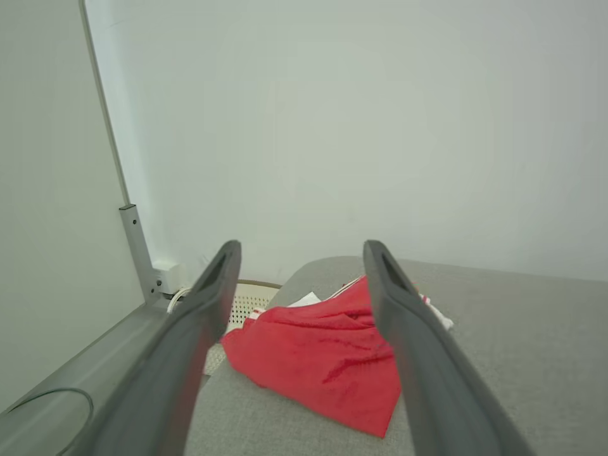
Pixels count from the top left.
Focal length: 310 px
What's the depth of the surface at (97, 336) in this frame, in millimeters?
=> 733 mm.
Which is at a greater distance from the camera, the surface at (107, 57) or the surface at (580, 312)?
=> The surface at (107, 57).
the depth at the surface at (577, 45), in millimeters?
=> 448 mm.
Please report how much more distance separates the camera from the surface at (256, 89) than from the surface at (492, 377). Answer in millimeters.
=> 373 mm.
I'd like to know the distance between the surface at (97, 336) and the surface at (391, 117). Answer in millimeters.
=> 828 mm.
Work out how far the surface at (391, 117) is from the camera's viewpoint. Answer in millimeters.
=> 571 mm.
Estimate the distance that separates the surface at (256, 89) and the surface at (492, 377). Answer in millimeters.
=> 624 mm.
